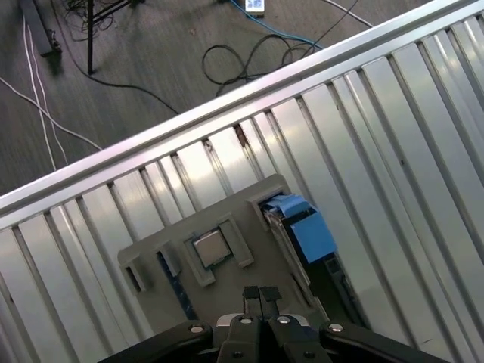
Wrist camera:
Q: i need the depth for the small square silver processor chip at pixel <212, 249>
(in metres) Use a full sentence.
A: The distance from the camera to the small square silver processor chip at pixel <212, 249> is 0.325 m.
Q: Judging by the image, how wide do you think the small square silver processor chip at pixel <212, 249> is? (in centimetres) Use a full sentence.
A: The small square silver processor chip at pixel <212, 249> measures 3.2 cm across.
